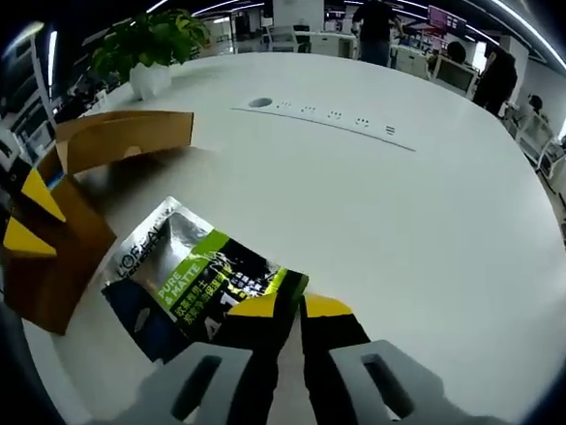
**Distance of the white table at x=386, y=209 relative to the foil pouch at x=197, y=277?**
162 millimeters

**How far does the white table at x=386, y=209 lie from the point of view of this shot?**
162 millimeters

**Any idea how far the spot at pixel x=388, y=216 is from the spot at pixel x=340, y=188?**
51 millimeters

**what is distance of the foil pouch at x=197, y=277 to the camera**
133 millimeters

